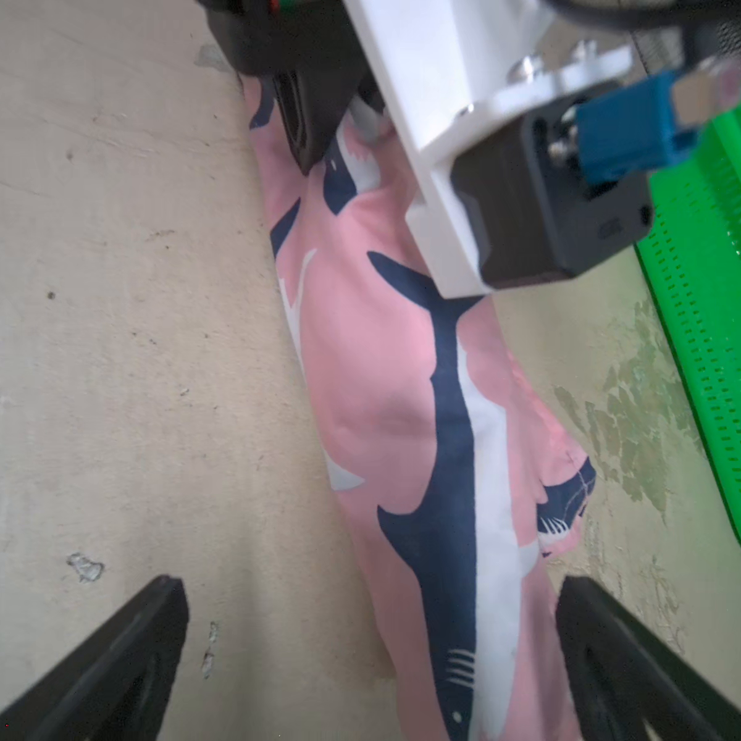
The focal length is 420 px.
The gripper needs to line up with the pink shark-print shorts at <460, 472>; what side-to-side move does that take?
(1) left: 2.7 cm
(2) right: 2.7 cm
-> (2) right: 2.7 cm
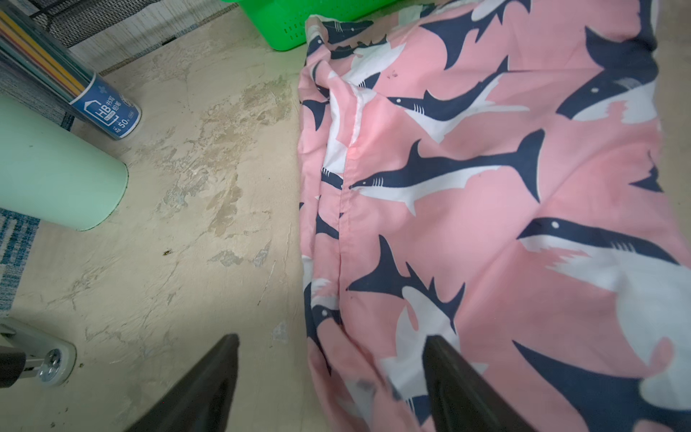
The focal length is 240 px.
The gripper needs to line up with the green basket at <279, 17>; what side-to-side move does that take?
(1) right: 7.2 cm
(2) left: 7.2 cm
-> (2) left: 7.2 cm
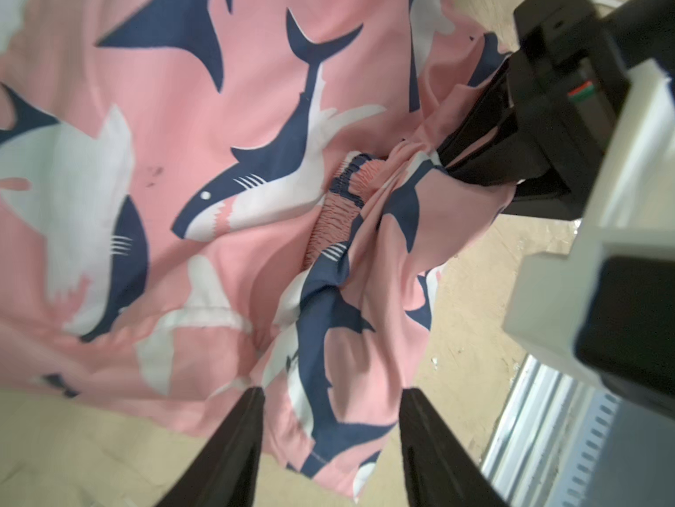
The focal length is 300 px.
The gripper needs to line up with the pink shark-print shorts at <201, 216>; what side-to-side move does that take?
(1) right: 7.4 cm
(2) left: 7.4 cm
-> (2) left: 7.4 cm
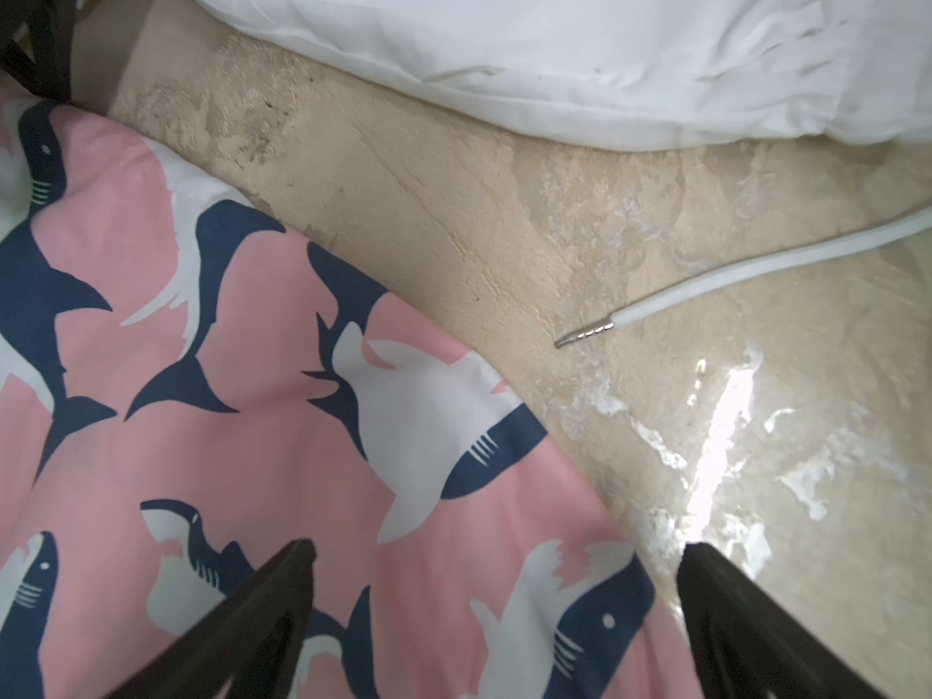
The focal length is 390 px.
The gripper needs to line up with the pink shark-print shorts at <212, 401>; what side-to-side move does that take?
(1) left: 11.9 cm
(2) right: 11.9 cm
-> (1) left: 11.9 cm
